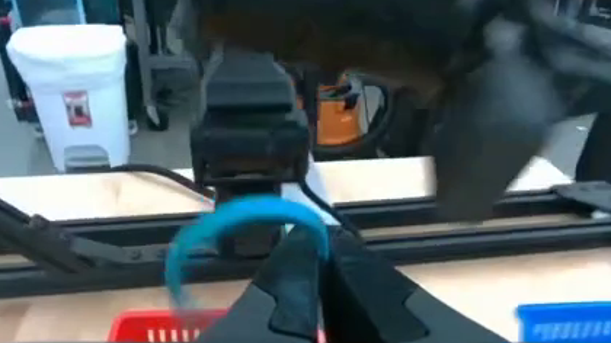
Between the surface at <77, 154> and the surface at <568, 150>, the distance is 240.9 cm.
The depth of the surface at <397, 330> is 6.3 cm.
The distance from the camera to the surface at <383, 170> is 55.3 cm.
Going straight from the surface at <397, 330> to the surface at <106, 9> covers 230.1 cm.
